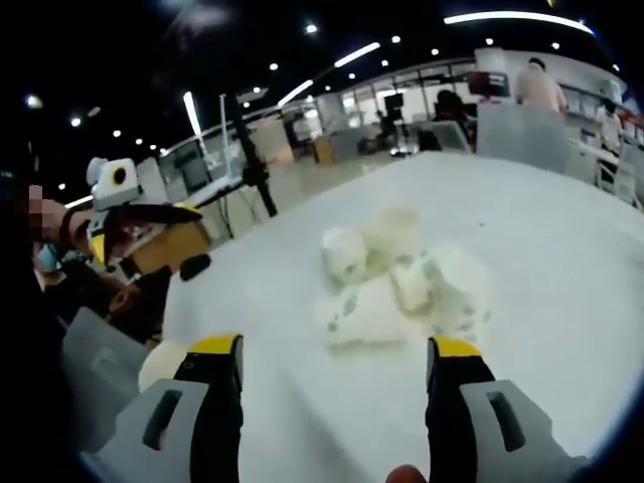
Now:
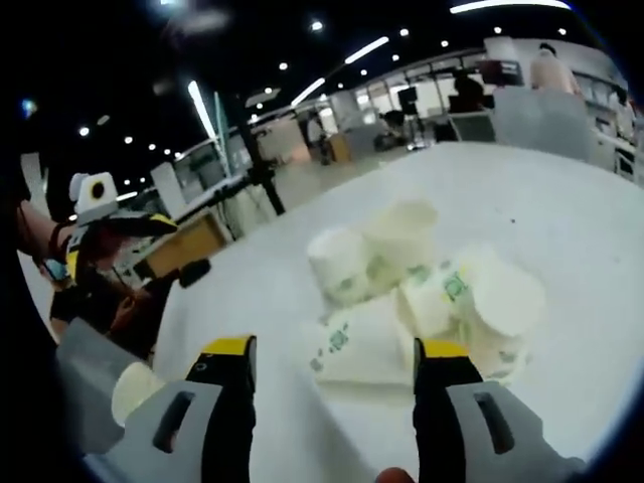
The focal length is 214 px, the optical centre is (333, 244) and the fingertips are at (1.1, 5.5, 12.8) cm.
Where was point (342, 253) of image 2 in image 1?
[347, 245]
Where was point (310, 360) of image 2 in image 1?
[327, 325]
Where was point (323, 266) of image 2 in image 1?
[332, 255]
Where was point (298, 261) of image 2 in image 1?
[299, 255]
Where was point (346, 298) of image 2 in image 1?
[349, 279]
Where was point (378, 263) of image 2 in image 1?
[372, 254]
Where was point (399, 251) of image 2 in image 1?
[390, 245]
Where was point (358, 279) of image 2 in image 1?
[358, 265]
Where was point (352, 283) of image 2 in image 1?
[354, 268]
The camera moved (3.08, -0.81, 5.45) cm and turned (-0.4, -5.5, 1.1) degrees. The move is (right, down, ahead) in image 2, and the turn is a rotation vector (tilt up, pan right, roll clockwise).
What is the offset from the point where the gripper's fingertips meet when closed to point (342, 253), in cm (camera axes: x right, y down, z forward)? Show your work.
Match in image 1: (347, 245)
Lens distortion: small
Without the rotation = (347, 245) rotated by (0.4, 5.5, -1.1) degrees = (368, 243)
Parallax in x = 368 - 342 = 26 px
Pixels from centre = 368 - 333 = 35 px
Depth = (focal length * move right - pixels from centre * move ahead) / parallax = (214 * 3.08 - 35 * 5.45) / 26 = (659.12 - 190.75) / 26 = 468.37 / 26 = 18.0 cm
Right of the camera = (x - centre x) * depth / focal length = (342 - 333) * 18.0 / 214 = 0.8 cm
Down from the camera = (y - centre y) * depth / focal length = (253 - 244) * 18.0 / 214 = 0.8 cm
From the fingertips = (right, down, depth) - fingertips = (0.8, 0.8, 18.0) - (1.1, 5.5, 12.8) = (-0.3, -4.7, 5.2) cm
Between the fingers? no
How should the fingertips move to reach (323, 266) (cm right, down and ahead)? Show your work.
Match in image 1: (332, 255)
Lens distortion: small
Without the rotation = (332, 255) rotated by (0.4, 5.5, -1.1) degrees = (353, 253)
Parallax in x = 353 - 323 = 30 px
Pixels from centre = 353 - 333 = 20 px
Depth = (focal length * move right - pixels from centre * move ahead) / parallax = (214 * 3.08 - 20 * 5.45) / 30 = (659.12 - 109) / 30 = 550.12 / 30 = 18.3 cm
Right of the camera = (x - centre x) * depth / focal length = (323 - 333) * 18.3 / 214 = -0.9 cm
Down from the camera = (y - centre y) * depth / focal length = (266 - 244) * 18.3 / 214 = 1.9 cm
From the fingertips = (right, down, depth) - fingertips = (-0.9, 1.9, 18.3) - (1.1, 5.5, 12.8) = (-2.0, -3.6, 5.5) cm
Between the fingers? no
